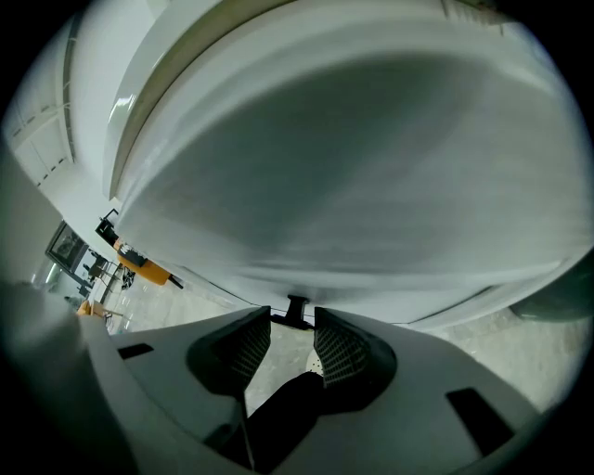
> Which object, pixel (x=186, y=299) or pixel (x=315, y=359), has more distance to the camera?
pixel (x=186, y=299)
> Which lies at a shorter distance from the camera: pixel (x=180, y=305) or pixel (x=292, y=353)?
pixel (x=292, y=353)
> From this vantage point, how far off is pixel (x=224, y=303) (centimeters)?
~71 centimeters
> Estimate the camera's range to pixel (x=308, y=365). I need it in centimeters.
~40 centimeters
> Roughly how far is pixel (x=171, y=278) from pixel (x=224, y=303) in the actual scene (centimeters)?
~50 centimeters
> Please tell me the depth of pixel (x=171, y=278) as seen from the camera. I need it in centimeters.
~79 centimeters
